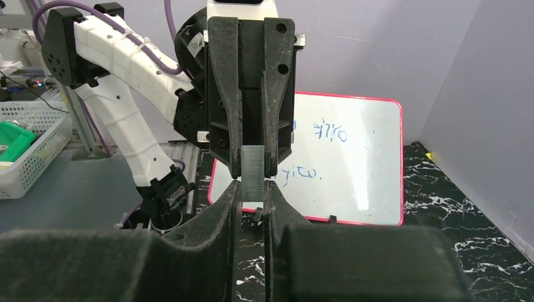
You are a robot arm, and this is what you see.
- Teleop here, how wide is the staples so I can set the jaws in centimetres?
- Just about 1.2 cm.
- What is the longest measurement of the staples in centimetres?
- around 3.1 cm
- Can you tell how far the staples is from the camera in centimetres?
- The staples sits about 14.9 cm away.
